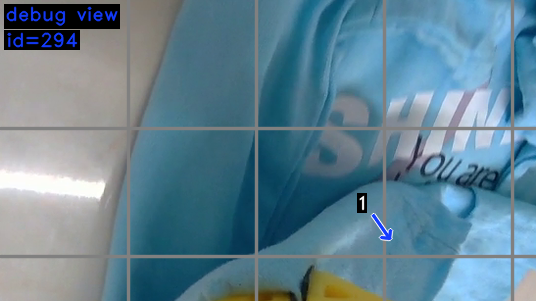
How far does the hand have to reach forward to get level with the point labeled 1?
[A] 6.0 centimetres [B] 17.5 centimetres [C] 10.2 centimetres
A
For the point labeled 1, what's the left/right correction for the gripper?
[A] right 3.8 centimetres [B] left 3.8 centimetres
A
